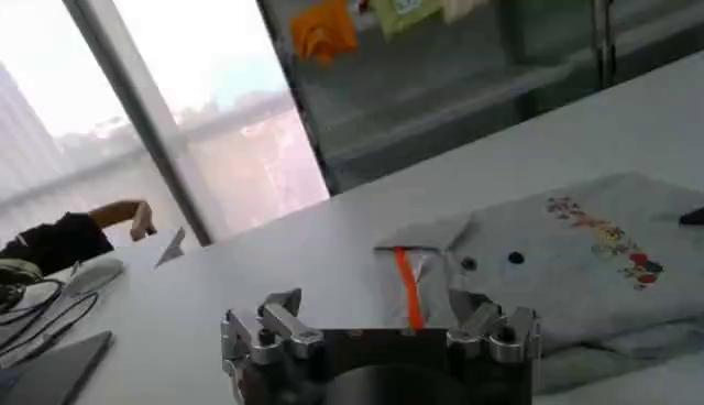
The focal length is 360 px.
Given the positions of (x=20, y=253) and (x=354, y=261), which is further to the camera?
(x=20, y=253)

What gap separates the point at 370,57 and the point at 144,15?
3.129 feet

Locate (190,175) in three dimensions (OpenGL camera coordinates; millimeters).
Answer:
(-783, 151, -1744)

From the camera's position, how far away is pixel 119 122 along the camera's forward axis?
5.348 ft

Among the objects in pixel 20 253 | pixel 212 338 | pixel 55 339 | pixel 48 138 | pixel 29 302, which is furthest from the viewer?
pixel 48 138

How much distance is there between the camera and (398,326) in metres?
0.318

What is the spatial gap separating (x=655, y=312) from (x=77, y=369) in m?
0.563

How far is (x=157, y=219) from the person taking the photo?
181.0cm

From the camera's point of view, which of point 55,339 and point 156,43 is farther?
point 156,43

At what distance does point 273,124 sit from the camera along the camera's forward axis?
1.695 metres

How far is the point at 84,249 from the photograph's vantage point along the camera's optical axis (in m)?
1.488

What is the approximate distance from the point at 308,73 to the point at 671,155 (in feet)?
4.101

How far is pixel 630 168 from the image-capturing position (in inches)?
16.84

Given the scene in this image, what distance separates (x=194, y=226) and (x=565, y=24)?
1.850 metres

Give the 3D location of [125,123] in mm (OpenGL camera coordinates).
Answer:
(-1032, 377, -1635)

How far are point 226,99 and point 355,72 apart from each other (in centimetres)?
61.1

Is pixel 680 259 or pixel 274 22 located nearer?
pixel 680 259

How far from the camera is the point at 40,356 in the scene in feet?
1.597

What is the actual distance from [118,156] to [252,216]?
0.670 metres

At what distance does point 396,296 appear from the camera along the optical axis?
35.9 cm

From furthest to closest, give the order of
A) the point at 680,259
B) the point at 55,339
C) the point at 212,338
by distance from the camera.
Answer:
the point at 55,339 > the point at 212,338 > the point at 680,259

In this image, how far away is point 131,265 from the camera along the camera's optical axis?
2.305ft

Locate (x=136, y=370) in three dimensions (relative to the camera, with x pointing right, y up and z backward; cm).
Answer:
(-23.7, -17.9, -39.5)
